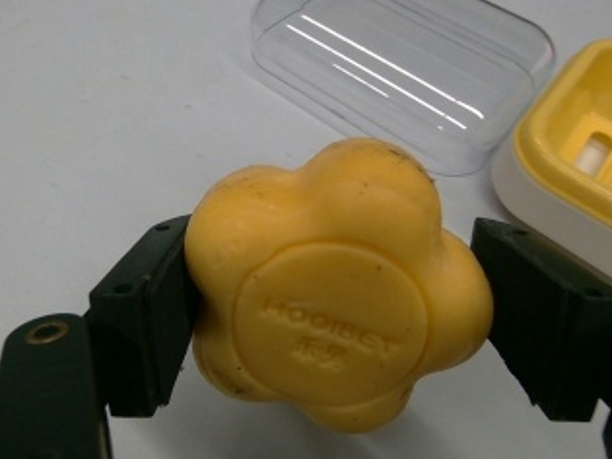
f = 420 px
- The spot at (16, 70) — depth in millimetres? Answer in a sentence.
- The spot at (16, 70) sits about 196mm away.
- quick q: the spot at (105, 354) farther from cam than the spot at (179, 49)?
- no
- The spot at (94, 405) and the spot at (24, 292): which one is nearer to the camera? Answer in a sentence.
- The spot at (94, 405) is nearer.
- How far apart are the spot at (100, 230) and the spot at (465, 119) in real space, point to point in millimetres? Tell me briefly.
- roughly 166mm
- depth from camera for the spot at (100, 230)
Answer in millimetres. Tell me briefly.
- 157mm from the camera.
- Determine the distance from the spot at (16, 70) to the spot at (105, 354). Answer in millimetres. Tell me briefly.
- 191mm or so.
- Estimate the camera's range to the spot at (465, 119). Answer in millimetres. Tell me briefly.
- 198mm from the camera.
